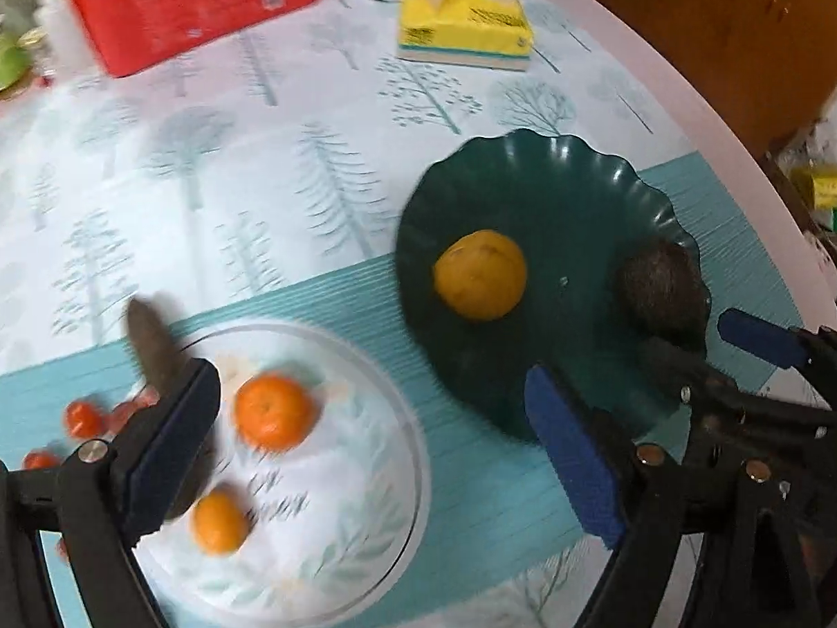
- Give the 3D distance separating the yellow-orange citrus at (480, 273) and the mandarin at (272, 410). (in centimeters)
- about 13.2cm
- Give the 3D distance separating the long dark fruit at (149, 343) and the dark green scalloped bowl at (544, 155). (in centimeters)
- about 31.0cm
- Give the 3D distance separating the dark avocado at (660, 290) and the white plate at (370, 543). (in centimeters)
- about 22.9cm
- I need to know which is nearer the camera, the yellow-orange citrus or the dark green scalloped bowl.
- the yellow-orange citrus
